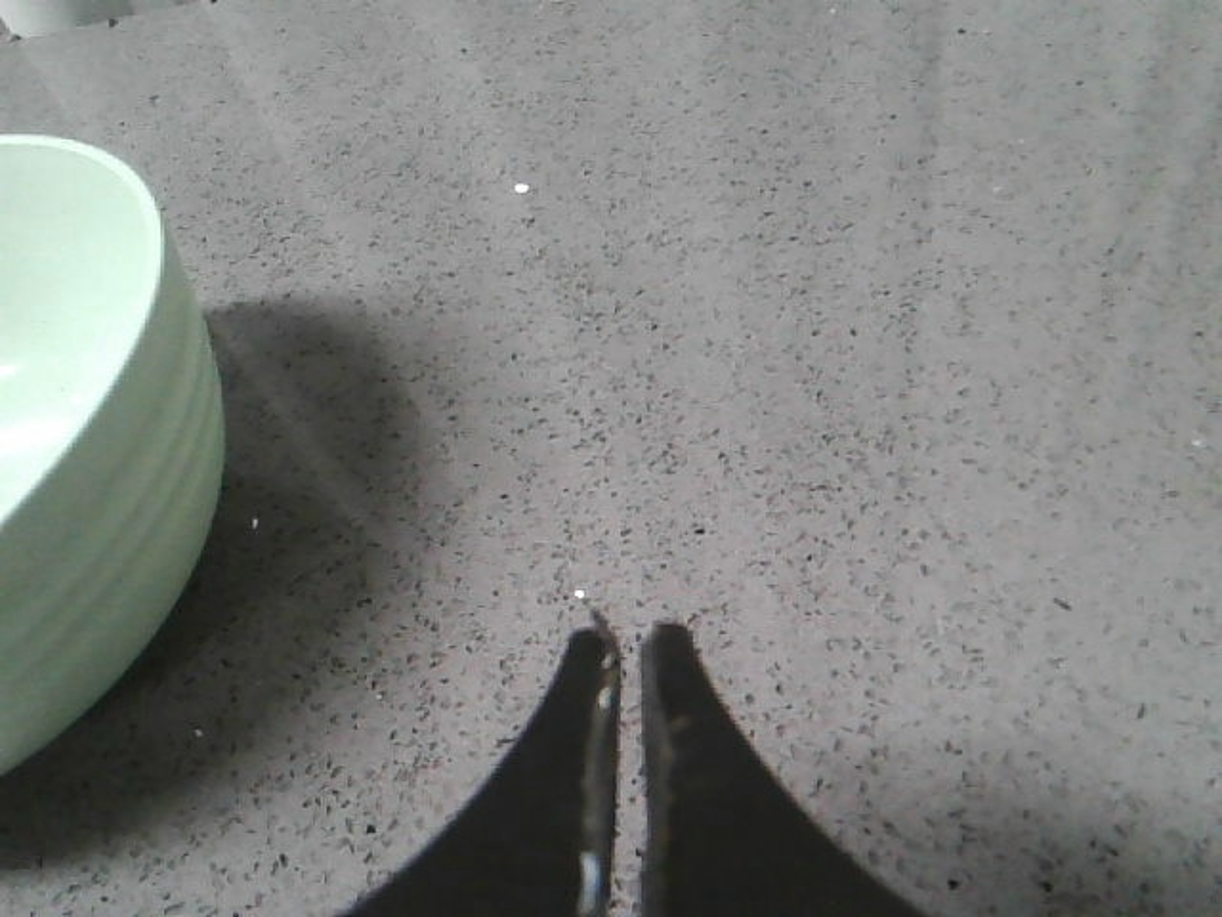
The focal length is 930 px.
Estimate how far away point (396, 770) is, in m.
0.22
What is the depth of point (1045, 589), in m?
0.22
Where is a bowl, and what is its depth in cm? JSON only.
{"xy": [111, 438], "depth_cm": 18.7}
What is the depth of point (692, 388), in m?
0.29
